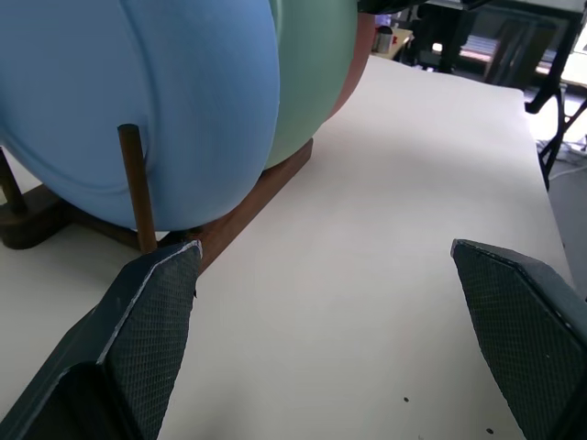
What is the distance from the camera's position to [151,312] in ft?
0.23

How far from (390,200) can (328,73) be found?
5.11 inches

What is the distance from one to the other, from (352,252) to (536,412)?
0.18m

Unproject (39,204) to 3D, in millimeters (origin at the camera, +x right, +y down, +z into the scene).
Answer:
(-154, -9, 218)

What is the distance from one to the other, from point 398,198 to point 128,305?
268 mm

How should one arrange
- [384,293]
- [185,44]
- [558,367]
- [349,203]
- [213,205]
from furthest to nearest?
1. [349,203]
2. [384,293]
3. [213,205]
4. [185,44]
5. [558,367]

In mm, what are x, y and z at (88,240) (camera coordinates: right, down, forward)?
(-127, 13, 225)

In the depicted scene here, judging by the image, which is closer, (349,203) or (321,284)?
(321,284)

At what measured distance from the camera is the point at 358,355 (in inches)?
7.16

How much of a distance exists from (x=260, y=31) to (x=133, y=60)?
0.150ft

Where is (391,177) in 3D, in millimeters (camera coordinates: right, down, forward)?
(89, -38, 327)

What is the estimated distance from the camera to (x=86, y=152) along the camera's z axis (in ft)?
0.56

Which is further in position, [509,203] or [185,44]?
[509,203]

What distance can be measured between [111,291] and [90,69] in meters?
0.11

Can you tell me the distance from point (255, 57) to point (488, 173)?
311mm

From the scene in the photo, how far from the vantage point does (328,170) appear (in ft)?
1.06

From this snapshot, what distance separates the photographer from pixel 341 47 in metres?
0.20

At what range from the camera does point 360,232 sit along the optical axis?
26.2 centimetres

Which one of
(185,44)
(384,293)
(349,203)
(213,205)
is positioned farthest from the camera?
(349,203)

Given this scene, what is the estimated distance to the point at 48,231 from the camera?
0.725 feet

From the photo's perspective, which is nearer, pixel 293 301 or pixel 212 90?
pixel 212 90

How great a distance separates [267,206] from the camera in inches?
10.78

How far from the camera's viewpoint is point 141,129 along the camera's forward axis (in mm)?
144
